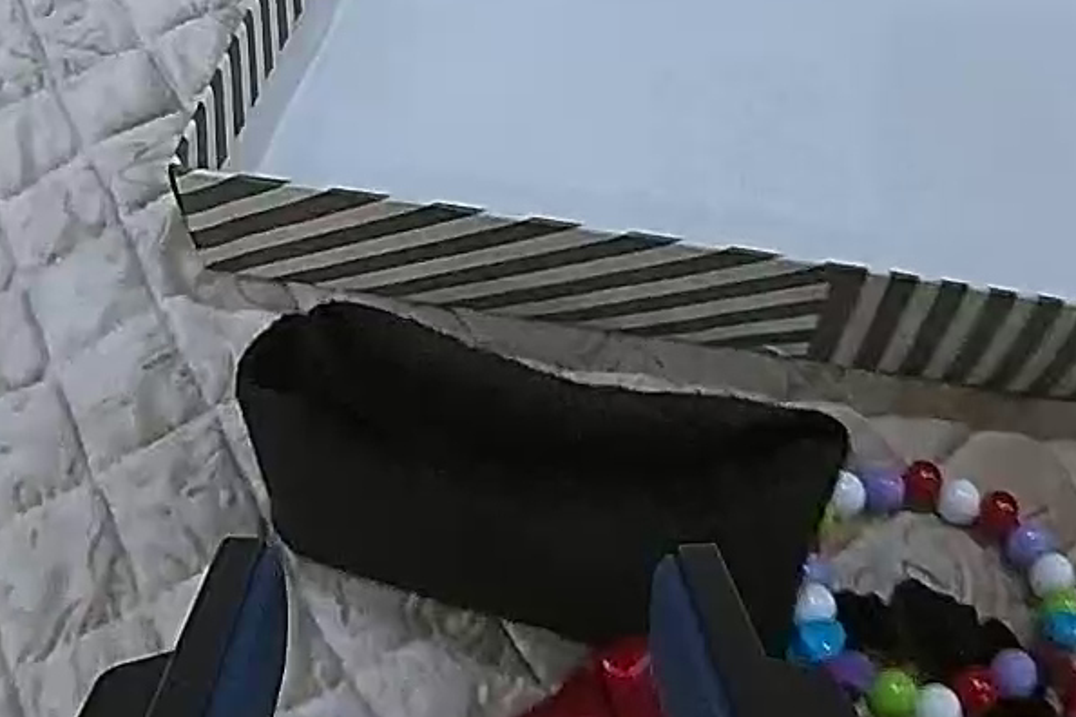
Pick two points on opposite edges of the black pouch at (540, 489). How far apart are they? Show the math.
Real size ≈ 10.2 cm
Opposite edges: (243, 420), (809, 553)
Apparent size = √((809 - 243)² + (553 - 420)²) = 581 px
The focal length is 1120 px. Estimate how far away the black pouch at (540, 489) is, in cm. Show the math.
Distance = focal length · real size / apparent size = 1120 · 10.2 / 581 = 19.7 cm
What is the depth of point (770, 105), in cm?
29.6
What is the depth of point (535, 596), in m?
0.196
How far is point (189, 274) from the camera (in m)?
0.272
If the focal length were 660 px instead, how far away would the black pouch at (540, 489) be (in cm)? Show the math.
Distance = focal length · real size / apparent size = 660 · 10.2 / 581 = 11.6 cm
